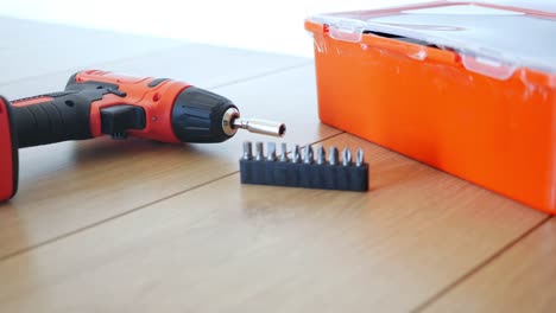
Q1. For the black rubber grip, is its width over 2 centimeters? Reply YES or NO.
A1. YES

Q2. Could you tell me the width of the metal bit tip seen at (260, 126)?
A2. 1.0 centimeters

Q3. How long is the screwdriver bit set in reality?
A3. 8.6 centimeters

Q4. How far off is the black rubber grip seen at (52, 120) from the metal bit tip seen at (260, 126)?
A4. 14.9 centimeters

